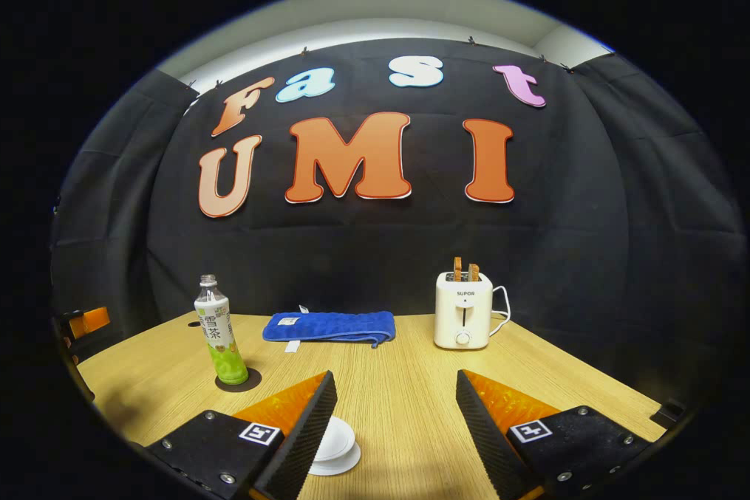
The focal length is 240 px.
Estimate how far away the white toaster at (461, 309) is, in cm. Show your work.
Physical size ≈ 13.9 cm
Opposite edges: (435, 309), (491, 311)
Size in the image = sqrt((491 - 435)^2 + (311 - 309)^2) = 56 px
Depth = focal length * physical size / size in the image = 240 * 13.9 / 56 = 59.6 cm
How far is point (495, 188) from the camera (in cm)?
78.3
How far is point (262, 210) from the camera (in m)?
0.75
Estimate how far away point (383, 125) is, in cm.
70.7
